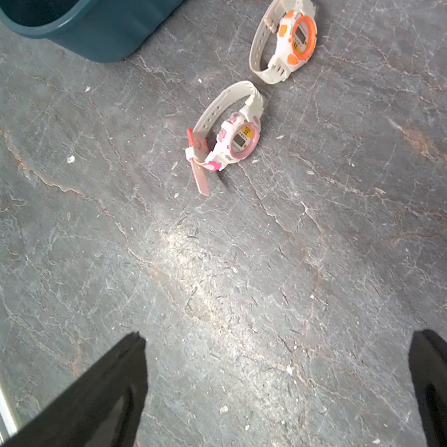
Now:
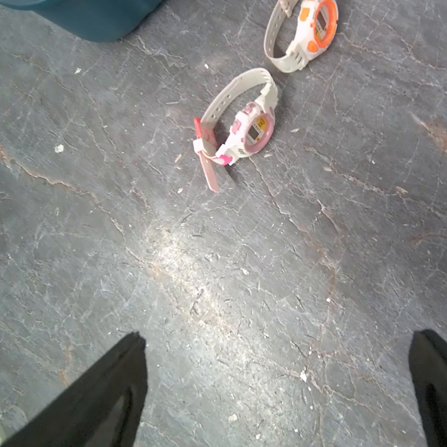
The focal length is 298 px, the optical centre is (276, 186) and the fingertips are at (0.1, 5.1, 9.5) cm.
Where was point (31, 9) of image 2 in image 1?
[46, 37]
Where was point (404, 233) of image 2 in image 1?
[383, 232]
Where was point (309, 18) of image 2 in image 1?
[287, 34]
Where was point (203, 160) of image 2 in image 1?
[195, 167]
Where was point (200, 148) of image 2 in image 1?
[191, 155]
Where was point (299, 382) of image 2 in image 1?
[285, 376]
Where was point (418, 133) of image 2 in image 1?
[395, 137]
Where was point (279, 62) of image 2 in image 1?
[263, 75]
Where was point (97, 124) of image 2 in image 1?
[104, 136]
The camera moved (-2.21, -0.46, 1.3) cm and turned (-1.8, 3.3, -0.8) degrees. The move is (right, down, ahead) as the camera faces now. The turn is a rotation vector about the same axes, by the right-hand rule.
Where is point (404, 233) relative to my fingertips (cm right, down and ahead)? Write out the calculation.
Match in image 1: (383, 232)
Lens distortion: small
Without the rotation = (383, 232) rotated by (1.8, -3.3, 0.8) degrees = (363, 223)
Disparity in x = 363 - 404 = -41 px
Pixels from centre = 363 - 276 = 87 px
Depth = (focal length * move right - pixels from centre * move ahead) / disparity = (298 * (-2.21) - 87 * 1.3) / (-41) = (-658.58 - 113.1) / (-41) = -771.68 / (-41) = 18.8 cm
Right of the camera ≈ 8.1 cm
Down from the camera ≈ 2.7 cm
Offset = (right, down, depth) - fingertips = (8.1, 2.7, 18.8) - (0.1, 5.1, 9.5) = (8.0, -2.4, 9.3) cm
Between the fingers? no
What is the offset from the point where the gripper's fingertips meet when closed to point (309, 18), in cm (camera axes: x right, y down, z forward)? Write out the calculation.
Match in image 1: (287, 34)
Lens distortion: small
Without the rotation = (287, 34) rotated by (1.8, -3.3, 0.8) degrees = (272, 22)
Disparity in x = 272 - 309 = -37 px
Pixels from centre = 272 - 276 = -4 px
Depth = (focal length * move right - pixels from centre * move ahead) / disparity = (298 * (-2.21) - (-4) * 1.3) / (-37) = (-658.58 - (-5.2)) / (-37) = -653.38 / (-37) = 17.7 cm
Right of the camera ≈ 2.0 cm
Down from the camera ≈ -9.3 cm
Offset = (right, down, depth) - fingertips = (2.0, -9.3, 17.7) - (0.1, 5.1, 9.5) = (1.9, -14.4, 8.2) cm
Between the fingers? no
